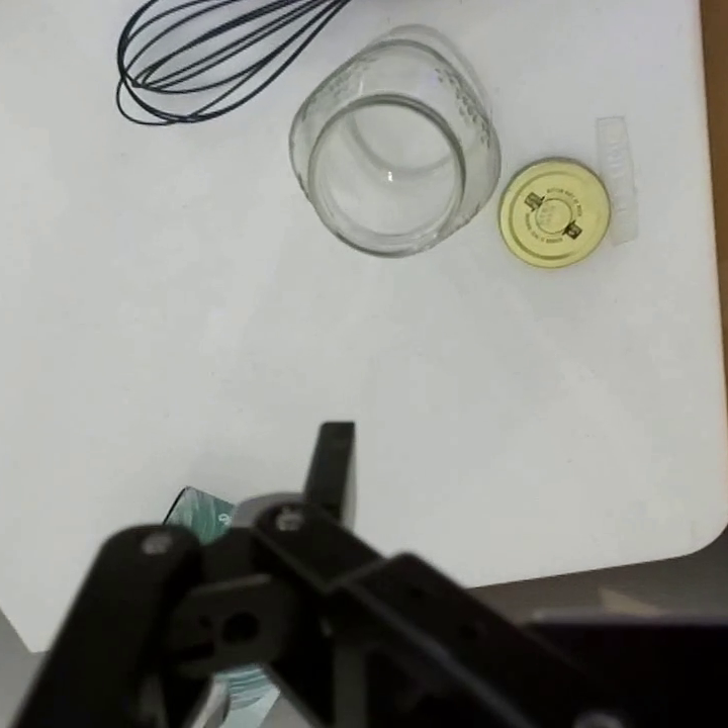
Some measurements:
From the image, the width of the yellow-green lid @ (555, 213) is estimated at 6.6 cm.
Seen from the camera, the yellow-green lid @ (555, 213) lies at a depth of 44.7 cm.
